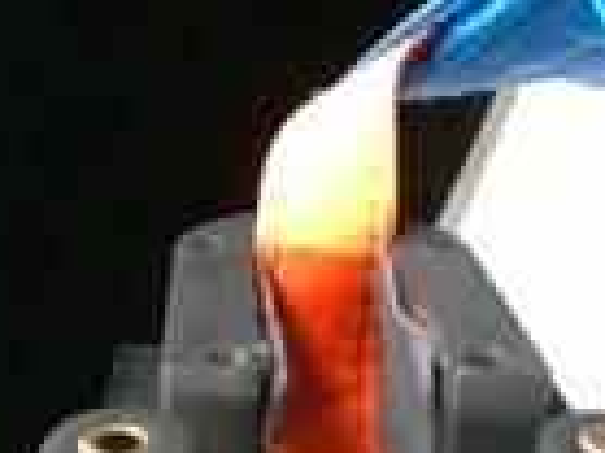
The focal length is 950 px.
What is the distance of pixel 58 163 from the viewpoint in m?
1.105

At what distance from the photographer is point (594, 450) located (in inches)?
2.86

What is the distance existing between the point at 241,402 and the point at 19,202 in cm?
107.1

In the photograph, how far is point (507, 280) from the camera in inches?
23.12

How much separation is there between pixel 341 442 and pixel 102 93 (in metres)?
1.037

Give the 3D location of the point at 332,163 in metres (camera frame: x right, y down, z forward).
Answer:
(0.004, -0.008, 0.116)

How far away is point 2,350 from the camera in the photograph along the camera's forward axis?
1.128m

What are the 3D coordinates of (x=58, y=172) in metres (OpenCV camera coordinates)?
(-0.291, -0.065, 1.108)

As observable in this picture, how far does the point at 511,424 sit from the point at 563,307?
478 millimetres

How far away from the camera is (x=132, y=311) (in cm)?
118.6

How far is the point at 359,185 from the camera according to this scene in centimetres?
11.5

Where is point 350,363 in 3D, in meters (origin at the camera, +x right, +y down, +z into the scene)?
(0.006, 0.017, 0.116)

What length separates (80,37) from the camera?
1.083 m

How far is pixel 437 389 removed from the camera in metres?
0.083

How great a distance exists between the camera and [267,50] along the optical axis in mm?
1178
